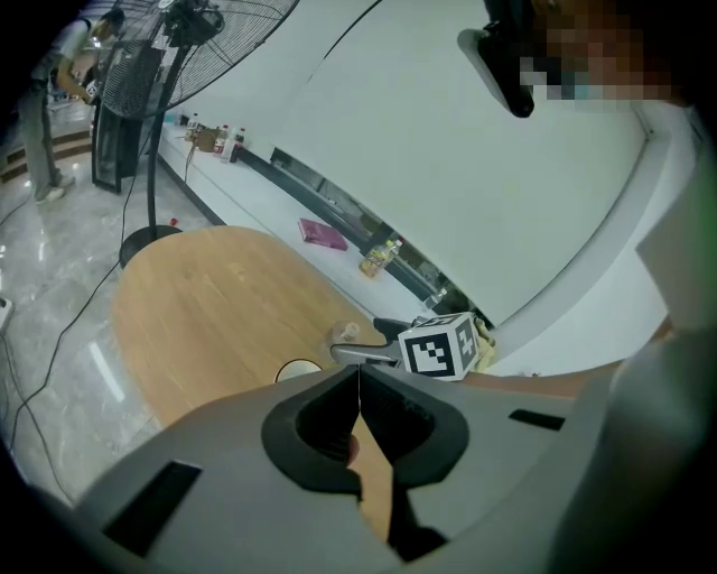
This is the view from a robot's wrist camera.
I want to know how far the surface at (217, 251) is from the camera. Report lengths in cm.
35.4
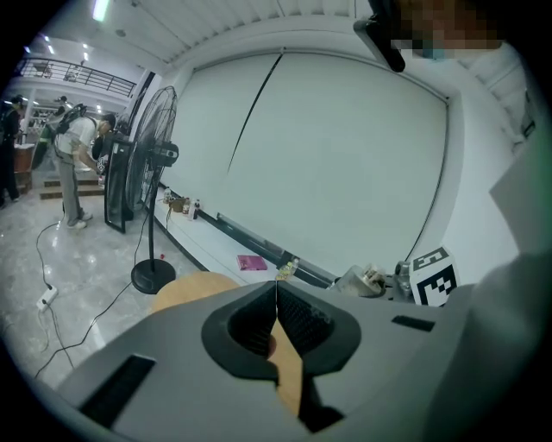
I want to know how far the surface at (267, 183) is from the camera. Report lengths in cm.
105.7
